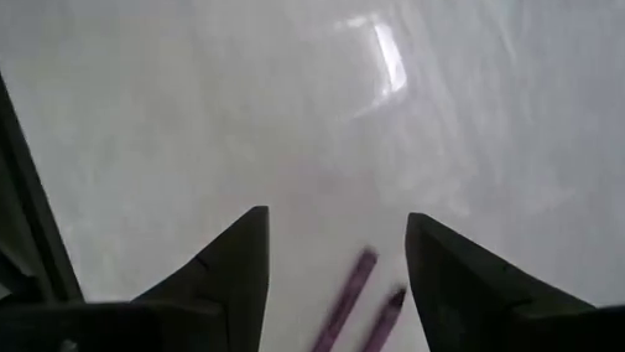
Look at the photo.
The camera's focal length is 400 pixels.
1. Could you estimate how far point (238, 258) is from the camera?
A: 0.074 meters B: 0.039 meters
A: 0.074 meters
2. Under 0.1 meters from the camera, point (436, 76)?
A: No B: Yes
A: No
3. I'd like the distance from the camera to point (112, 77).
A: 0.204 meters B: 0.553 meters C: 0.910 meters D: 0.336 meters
A: 0.204 meters
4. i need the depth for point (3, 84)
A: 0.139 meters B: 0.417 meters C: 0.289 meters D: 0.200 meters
D: 0.200 meters
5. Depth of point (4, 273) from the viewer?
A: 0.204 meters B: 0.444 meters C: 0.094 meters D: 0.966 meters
A: 0.204 meters
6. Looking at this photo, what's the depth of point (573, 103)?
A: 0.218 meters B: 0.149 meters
A: 0.218 meters
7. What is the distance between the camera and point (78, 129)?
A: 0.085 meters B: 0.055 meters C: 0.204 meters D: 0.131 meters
C: 0.204 meters
